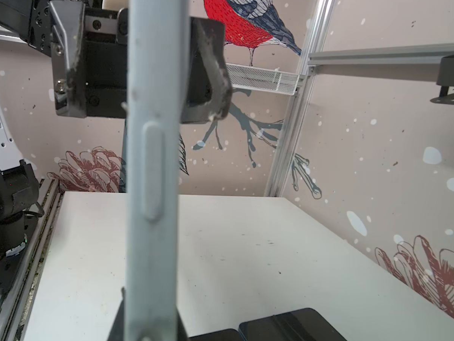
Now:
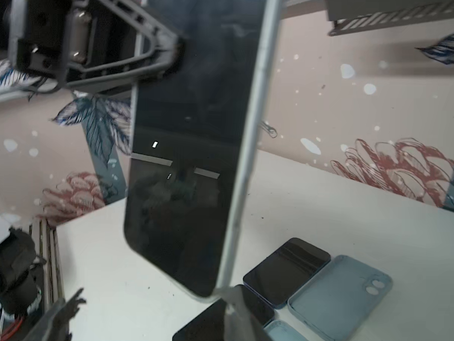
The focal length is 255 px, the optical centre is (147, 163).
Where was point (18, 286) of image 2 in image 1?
[8, 223]
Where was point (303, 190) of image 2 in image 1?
[335, 265]
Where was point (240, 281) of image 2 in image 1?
[235, 326]
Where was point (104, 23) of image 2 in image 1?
moved
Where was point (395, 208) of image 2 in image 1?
[446, 332]
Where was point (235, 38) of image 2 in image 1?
moved
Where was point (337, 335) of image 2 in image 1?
out of view
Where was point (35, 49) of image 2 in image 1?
moved
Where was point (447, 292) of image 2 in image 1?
out of view
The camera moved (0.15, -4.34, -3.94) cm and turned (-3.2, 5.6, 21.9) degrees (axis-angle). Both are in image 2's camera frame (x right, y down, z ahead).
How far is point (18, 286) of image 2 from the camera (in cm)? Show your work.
Same point in image 1: (8, 223)
Lens distortion: small, but non-square pixels can throw off triangulation
Depth by eye: about 44.6 cm
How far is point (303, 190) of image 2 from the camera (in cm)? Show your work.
Same point in image 1: (335, 265)
Lens distortion: small, but non-square pixels can throw off triangulation
Depth by eye: about 62.5 cm
